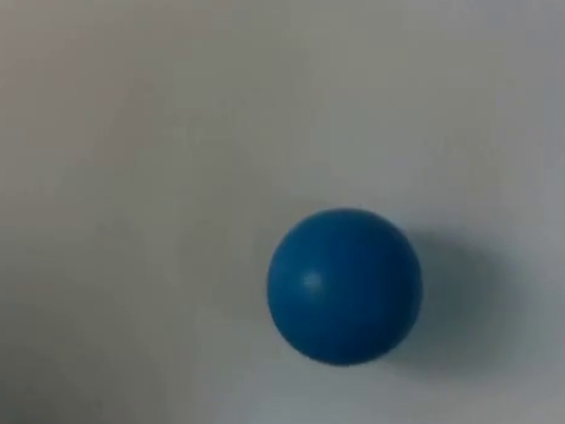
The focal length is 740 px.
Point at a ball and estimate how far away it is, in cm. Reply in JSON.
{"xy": [346, 286], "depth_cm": 20.5}
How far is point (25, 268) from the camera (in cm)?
23.7
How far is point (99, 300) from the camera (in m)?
0.24
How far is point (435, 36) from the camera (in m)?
0.23
